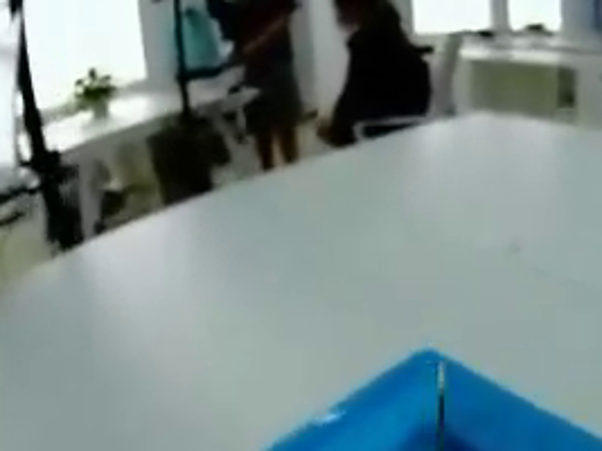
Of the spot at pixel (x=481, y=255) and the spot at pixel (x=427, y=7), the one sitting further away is the spot at pixel (x=427, y=7).
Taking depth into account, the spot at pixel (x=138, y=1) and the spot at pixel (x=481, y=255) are 13.2 feet apart.
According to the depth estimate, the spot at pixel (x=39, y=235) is 7.4 feet from the camera.
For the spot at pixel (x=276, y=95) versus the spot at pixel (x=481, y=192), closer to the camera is the spot at pixel (x=481, y=192).
